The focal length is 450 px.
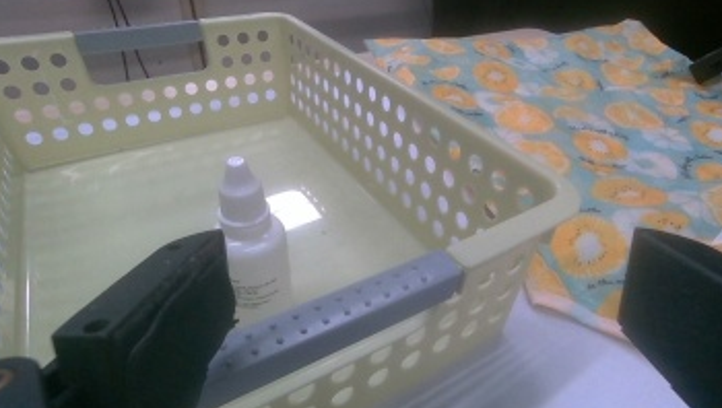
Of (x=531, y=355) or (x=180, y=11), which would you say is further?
(x=180, y=11)

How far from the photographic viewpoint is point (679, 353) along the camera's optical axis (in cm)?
7.6

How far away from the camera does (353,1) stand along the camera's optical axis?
1686 millimetres

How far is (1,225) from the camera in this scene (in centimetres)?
23.7

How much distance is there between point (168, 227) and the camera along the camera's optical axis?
10.79 inches

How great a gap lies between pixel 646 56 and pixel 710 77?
3.49 inches

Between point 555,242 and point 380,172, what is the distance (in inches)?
4.44

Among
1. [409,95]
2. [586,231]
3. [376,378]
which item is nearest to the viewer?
[376,378]

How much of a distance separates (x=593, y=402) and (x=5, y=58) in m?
0.379

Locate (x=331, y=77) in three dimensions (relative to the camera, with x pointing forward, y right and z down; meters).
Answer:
(0.307, -0.020, -0.085)

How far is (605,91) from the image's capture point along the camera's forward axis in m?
0.434

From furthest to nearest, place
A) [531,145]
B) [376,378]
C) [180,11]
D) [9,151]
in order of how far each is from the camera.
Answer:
1. [180,11]
2. [531,145]
3. [9,151]
4. [376,378]

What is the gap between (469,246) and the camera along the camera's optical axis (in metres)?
0.137

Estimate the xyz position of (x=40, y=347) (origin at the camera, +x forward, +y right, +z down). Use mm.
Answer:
(205, -144, 65)

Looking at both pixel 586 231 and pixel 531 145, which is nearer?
pixel 586 231

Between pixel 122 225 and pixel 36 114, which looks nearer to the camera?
pixel 122 225

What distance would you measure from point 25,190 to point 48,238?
5.9 centimetres

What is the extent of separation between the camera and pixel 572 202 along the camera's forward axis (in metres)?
0.156

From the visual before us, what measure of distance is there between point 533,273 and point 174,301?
215 millimetres

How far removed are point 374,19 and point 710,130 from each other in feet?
5.166

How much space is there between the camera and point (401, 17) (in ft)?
6.035

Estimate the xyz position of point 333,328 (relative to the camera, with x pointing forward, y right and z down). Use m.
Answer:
(0.111, -0.007, 0.031)

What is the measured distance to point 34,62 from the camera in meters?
0.295
